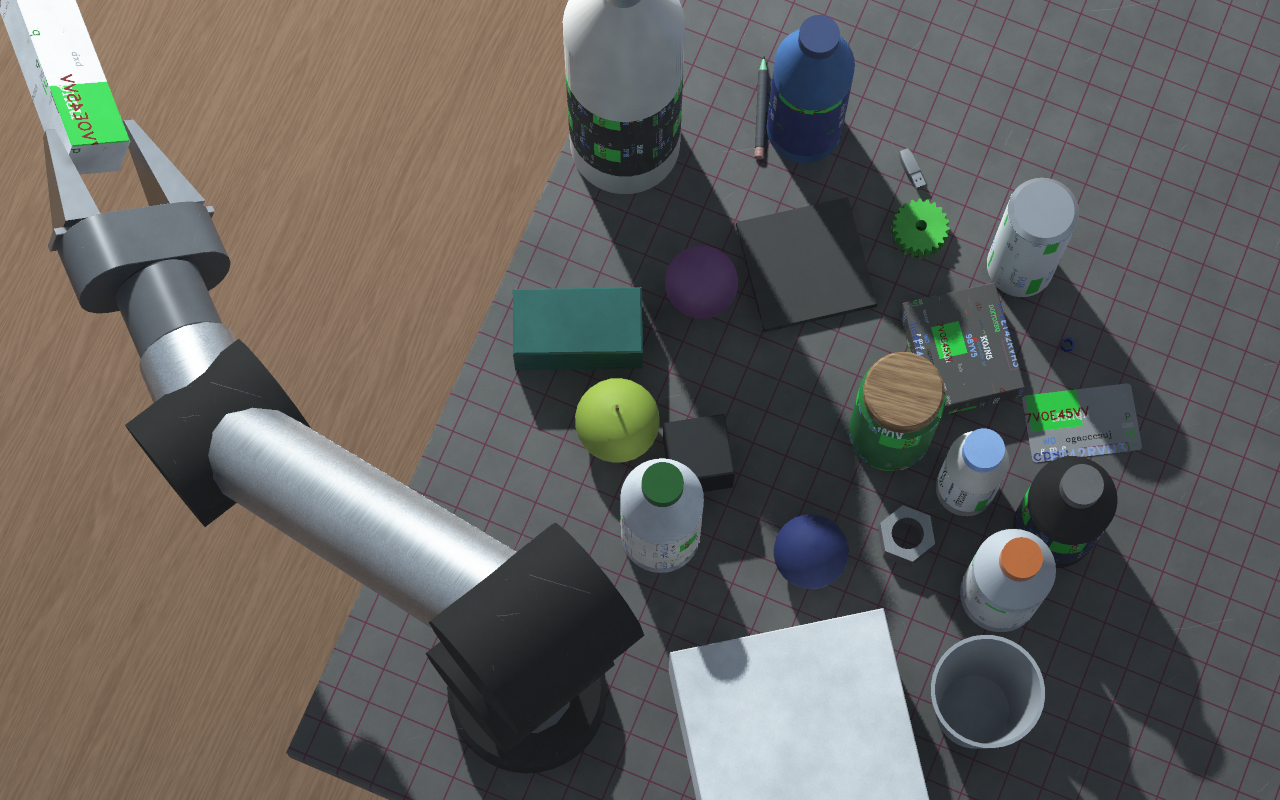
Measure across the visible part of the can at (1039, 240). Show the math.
Real span: about 5.1 cm
Edges: (1001, 223), (1063, 251)
Span in the image = sqrt((1063 - 1001)^2 + (251 - 223)^2) = 68 px
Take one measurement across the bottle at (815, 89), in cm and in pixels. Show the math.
Real span: about 5.9 cm
Edges: (772, 83), (849, 94)
Span in the image = sqrt((849 - 772)^2 + (94 - 83)^2) = 78 px
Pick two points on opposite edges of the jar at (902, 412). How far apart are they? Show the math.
Real span: about 6.2 cm
Edges: (857, 398), (937, 424)
Span in the image = sqrt((937 - 857)^2 + (424 - 398)^2) = 84 px
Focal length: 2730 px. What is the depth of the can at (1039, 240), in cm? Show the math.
Distance from the camera = focal length * real span / span in the image = 2730 * 5.1 / 68 = 204.7 cm
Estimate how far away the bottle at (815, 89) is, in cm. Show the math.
Distance from the camera = focal length * real span / span in the image = 2730 * 5.9 / 78 = 206.5 cm
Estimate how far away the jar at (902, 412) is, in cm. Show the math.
Distance from the camera = focal length * real span / span in the image = 2730 * 6.2 / 84 = 201.5 cm
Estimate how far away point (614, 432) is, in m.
2.055
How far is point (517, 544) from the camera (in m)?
2.088
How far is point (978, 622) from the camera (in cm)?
206.4
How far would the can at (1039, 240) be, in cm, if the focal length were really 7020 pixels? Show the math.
Distance from the camera = focal length * real span / span in the image = 7020 * 5.1 / 68 = 526.5 cm
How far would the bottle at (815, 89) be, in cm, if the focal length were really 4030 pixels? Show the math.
Distance from the camera = focal length * real span / span in the image = 4030 * 5.9 / 78 = 304.8 cm
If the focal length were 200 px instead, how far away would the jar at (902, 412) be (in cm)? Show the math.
Distance from the camera = focal length * real span / span in the image = 200 * 6.2 / 84 = 14.8 cm
